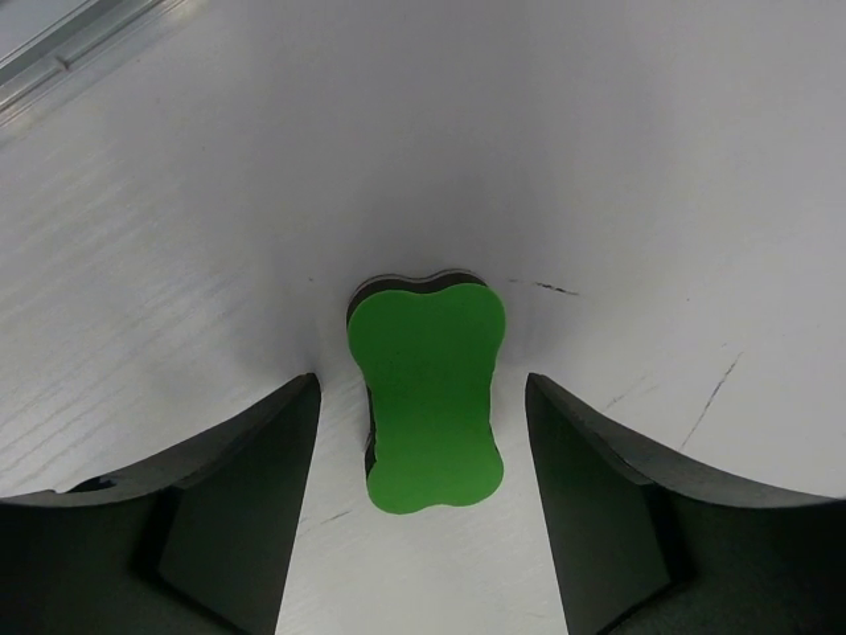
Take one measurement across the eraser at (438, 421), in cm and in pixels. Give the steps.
True size ≈ 6.9 cm
Edges: (420, 280), (449, 505)
Apparent size = √((449 − 420)² + (505 − 280)²) = 227 px
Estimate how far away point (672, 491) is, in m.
0.067
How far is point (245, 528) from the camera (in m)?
0.092
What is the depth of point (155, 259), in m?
0.142
